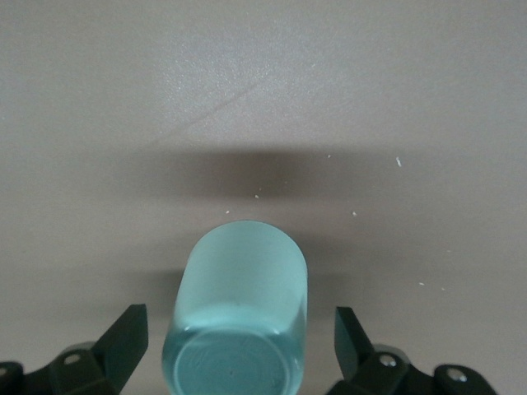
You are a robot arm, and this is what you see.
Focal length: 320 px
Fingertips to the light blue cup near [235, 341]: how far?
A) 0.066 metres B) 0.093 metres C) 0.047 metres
C) 0.047 metres
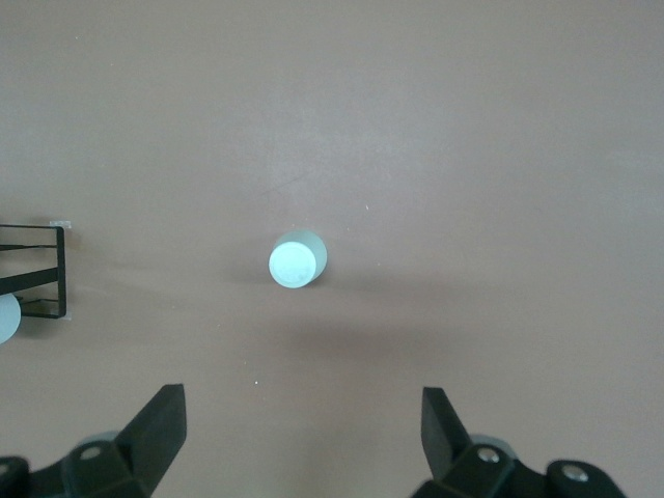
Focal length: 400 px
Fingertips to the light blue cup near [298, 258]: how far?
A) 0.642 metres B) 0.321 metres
B) 0.321 metres
